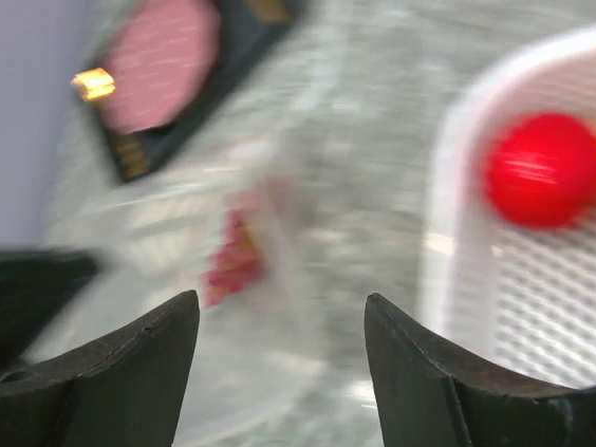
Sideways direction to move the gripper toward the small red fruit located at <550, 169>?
right
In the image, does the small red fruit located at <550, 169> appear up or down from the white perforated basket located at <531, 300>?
up
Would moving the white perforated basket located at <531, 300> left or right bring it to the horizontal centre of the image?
left
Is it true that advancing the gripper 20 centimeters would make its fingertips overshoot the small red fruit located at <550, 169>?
yes
